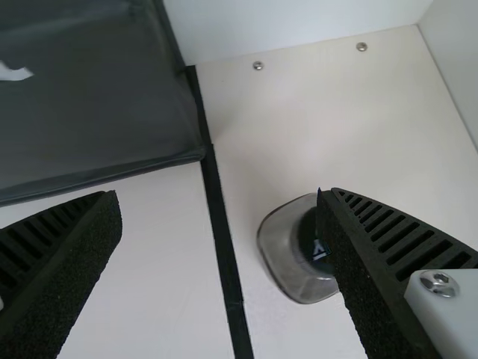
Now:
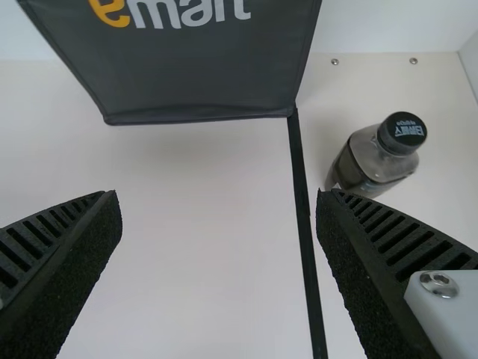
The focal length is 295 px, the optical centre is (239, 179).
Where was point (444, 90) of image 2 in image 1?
[404, 83]
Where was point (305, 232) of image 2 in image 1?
[238, 326]
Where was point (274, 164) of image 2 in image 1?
[188, 232]
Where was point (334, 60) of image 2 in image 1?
[256, 64]
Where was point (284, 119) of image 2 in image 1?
[197, 163]
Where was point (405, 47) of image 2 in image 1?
[349, 29]
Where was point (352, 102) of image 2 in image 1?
[285, 121]
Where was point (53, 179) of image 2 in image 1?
out of view
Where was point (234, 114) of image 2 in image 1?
[126, 170]
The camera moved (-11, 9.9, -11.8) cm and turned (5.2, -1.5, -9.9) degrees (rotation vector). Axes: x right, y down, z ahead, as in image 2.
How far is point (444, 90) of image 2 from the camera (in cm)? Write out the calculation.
In image 1: (404, 83)
Lens distortion: small
Corrected for the turn = (404, 83) rotated by (-5.2, 1.5, 9.9) degrees = (422, 140)
Shift in y = 140 - 90 = 50 px
Pixels from centre = 140 - 179 = -39 px
Depth = (focal length * move down - pixels from centre * move ahead) / shift = (295 * 9.9 - (-39) * (-11.8)) / 50 = (2920.5 - 460.2) / 50 = 2460.3 / 50 = 49.2 cm
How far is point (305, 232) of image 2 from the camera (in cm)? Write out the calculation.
In image 1: (238, 326)
Lens distortion: small
Corrected for the turn = (238, 326) rotated by (-5.2, 1.5, 9.9) degrees = (217, 359)
Shift in y = 359 - 232 = 127 px
Pixels from centre = 359 - 179 = 180 px
Depth = (focal length * move down - pixels from centre * move ahead) / shift = (295 * 9.9 - 180 * (-11.8)) / 127 = (2920.5 - (-2124)) / 127 = 5044.5 / 127 = 39.7 cm
